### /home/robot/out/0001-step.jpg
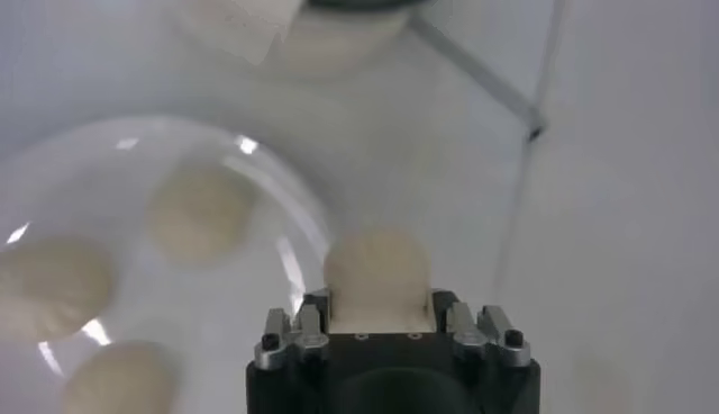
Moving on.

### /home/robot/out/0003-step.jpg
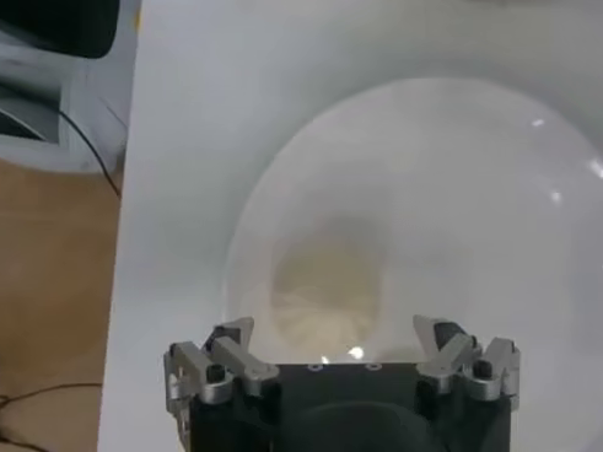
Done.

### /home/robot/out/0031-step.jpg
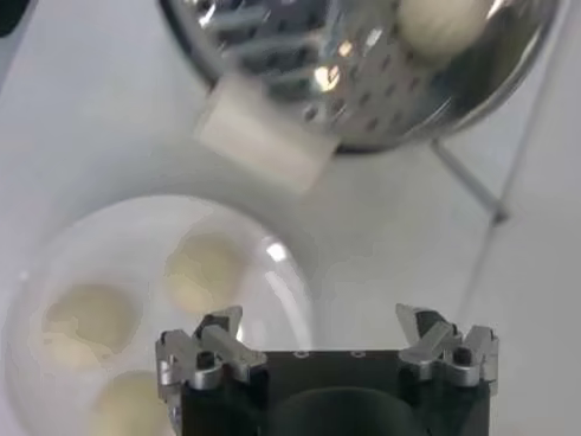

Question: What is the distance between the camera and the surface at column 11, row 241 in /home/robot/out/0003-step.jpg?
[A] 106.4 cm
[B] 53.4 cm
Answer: A

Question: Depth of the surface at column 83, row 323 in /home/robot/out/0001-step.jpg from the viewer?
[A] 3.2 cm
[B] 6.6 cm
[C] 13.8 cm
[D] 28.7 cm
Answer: D

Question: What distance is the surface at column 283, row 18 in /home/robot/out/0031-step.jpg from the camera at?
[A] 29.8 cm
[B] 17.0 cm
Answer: A

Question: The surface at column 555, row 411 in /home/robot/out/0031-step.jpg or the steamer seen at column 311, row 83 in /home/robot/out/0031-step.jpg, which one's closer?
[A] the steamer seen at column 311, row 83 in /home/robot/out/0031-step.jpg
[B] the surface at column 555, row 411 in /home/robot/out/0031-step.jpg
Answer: A

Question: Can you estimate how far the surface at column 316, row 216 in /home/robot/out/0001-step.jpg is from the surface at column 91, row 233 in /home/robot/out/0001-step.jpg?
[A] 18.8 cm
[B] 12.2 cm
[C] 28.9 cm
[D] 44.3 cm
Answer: A

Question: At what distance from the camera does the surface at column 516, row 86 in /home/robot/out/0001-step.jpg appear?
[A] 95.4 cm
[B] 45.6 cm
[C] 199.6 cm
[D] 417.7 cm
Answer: B

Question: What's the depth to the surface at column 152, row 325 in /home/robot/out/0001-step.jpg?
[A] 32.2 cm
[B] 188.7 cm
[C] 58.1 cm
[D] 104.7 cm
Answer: A

